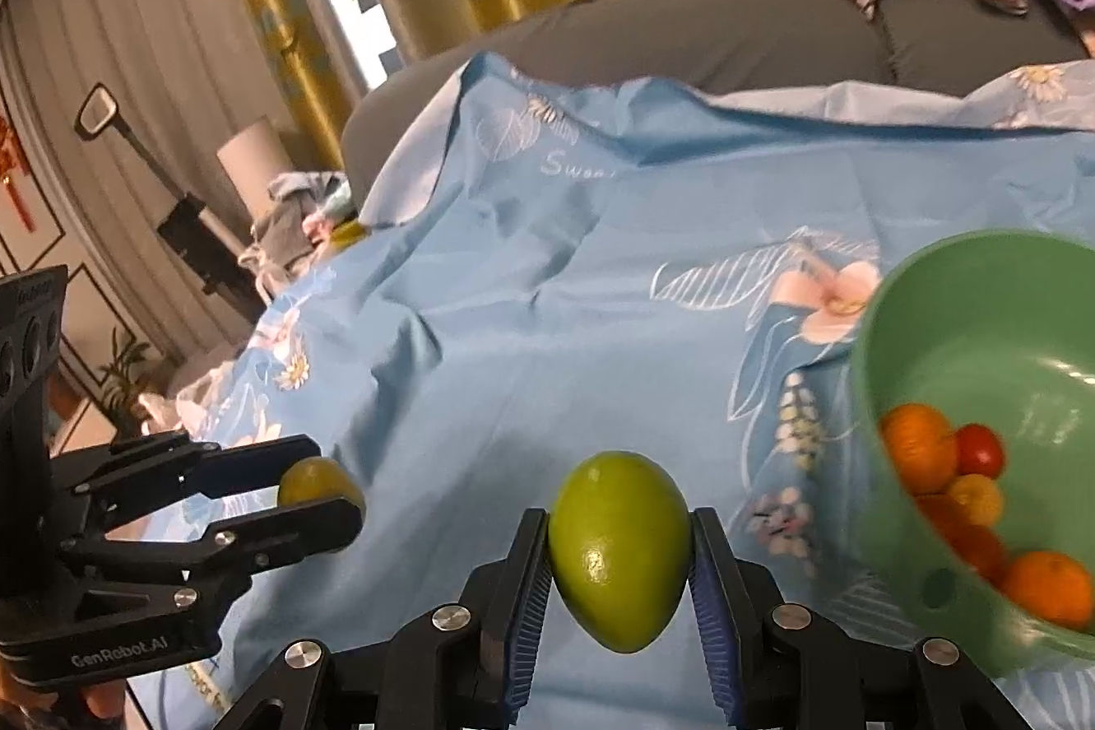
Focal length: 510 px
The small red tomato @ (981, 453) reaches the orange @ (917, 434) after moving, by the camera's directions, 0.037 metres to the left, 0.009 metres up and 0.001 metres forward.
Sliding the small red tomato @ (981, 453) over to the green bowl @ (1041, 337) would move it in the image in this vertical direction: up.
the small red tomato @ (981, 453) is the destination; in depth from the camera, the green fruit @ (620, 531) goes farther
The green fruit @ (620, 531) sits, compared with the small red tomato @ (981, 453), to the left in the photo.
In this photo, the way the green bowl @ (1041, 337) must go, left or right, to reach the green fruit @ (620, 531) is left.
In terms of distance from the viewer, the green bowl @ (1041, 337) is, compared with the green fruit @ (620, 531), farther.
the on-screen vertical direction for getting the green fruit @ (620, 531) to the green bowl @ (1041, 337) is up
